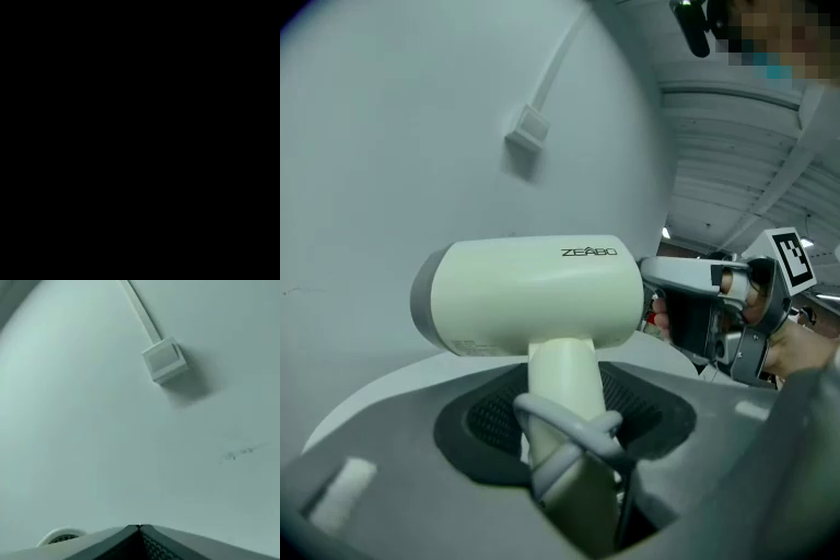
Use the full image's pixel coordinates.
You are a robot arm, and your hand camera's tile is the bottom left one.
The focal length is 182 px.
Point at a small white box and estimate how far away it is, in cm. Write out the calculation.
Location: (164, 360)
Edges: (148, 368), (181, 352)
Size in pixels = sqrt((181 - 148)^2 + (368 - 352)^2) = 37 px
True size: about 8.0 cm
Distance from the camera = focal length * true size / size in pixels = 182 * 8.0 / 37 = 39.4 cm
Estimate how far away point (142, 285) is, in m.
0.446
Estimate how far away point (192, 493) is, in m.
0.410
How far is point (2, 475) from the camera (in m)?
0.805
